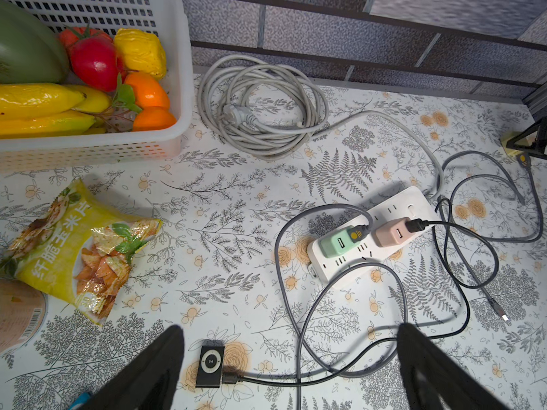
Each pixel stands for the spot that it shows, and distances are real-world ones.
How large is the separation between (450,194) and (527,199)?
0.634ft

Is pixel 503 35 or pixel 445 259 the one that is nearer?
pixel 445 259

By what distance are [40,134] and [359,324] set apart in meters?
0.47

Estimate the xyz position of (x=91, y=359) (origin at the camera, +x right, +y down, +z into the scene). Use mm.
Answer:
(-211, 169, 283)

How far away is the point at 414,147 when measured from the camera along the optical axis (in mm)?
461

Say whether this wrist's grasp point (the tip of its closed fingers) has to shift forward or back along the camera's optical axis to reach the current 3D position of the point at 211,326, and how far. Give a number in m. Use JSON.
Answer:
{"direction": "forward", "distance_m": 0.214}

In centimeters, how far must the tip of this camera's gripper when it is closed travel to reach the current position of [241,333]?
24.7

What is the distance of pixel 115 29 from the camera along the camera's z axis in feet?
1.27

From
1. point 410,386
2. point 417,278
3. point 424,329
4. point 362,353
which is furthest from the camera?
point 417,278

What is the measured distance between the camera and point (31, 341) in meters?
0.28

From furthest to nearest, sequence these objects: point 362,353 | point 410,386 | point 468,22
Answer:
point 468,22, point 362,353, point 410,386

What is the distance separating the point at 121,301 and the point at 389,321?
14.68 inches

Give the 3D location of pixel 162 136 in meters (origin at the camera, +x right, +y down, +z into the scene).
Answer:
(-0.127, -0.075, 0.276)

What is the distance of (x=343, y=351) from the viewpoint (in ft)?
1.04

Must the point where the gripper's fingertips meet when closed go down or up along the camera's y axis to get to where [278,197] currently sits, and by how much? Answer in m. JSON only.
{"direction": "up", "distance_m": 0.061}

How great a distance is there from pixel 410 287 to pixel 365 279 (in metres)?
0.08

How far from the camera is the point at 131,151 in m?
0.32

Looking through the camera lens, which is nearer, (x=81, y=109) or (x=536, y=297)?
(x=81, y=109)

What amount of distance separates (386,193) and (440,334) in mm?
225

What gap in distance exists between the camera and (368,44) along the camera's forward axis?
1.505ft

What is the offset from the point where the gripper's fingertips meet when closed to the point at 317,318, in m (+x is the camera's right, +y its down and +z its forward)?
(0.059, 0.103, 0.233)

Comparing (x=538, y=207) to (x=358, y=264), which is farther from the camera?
(x=538, y=207)

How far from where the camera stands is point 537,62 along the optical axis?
1.650 feet

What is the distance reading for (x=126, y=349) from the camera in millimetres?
290

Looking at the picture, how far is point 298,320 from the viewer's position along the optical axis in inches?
12.79

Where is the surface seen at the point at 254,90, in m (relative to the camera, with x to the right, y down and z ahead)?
(-0.036, -0.210, 0.453)

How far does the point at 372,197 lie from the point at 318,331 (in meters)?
0.23
